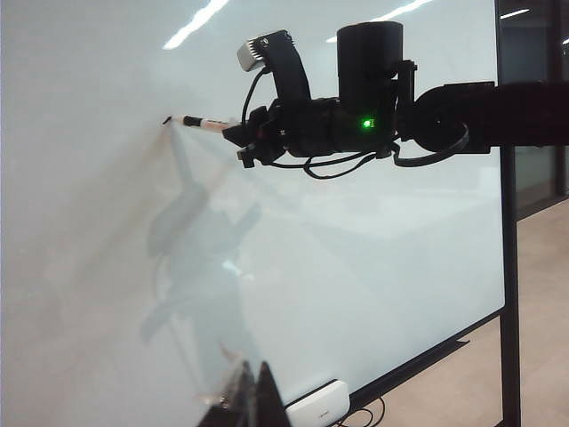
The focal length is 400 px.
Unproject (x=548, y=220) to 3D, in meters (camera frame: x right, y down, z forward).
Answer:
(2.361, 0.052, 3.730)

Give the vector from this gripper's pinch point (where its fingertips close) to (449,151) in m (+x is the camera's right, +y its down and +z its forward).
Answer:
(0.147, -0.093, 0.260)

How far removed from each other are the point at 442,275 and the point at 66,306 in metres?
0.706

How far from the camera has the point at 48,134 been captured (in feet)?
1.534

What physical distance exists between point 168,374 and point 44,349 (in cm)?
16.4

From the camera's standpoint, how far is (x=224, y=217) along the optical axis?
59.2cm

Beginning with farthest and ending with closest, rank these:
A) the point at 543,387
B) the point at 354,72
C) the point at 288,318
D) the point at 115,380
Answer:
the point at 543,387 → the point at 288,318 → the point at 115,380 → the point at 354,72

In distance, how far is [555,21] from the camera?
314.0cm

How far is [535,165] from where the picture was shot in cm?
360.0

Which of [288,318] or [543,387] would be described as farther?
[543,387]

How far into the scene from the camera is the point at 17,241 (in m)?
0.462

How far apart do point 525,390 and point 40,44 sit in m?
1.959

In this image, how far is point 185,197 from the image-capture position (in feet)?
1.834

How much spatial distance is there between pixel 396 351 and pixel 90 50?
73.4 cm

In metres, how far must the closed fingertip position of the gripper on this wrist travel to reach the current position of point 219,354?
0.555

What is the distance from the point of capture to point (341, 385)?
72.3cm

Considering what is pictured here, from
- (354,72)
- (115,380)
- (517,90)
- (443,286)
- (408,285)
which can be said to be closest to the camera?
(517,90)

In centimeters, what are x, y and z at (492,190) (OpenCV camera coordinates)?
(45.9, -5.4, 92.7)

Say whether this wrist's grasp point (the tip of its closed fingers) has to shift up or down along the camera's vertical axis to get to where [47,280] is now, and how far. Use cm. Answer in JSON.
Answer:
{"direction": "down", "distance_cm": 4.1}

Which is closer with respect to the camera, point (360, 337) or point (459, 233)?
point (360, 337)

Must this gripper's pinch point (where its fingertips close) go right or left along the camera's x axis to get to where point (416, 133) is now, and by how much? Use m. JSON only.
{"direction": "right", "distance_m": 0.123}

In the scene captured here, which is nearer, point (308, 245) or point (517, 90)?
point (517, 90)

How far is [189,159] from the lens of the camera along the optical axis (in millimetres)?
556

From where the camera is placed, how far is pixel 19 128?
45.2 cm

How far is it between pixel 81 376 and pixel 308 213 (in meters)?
0.393

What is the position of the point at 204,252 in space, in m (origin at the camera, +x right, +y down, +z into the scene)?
(-0.126, 0.054, 0.582)

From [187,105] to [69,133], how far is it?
148 mm
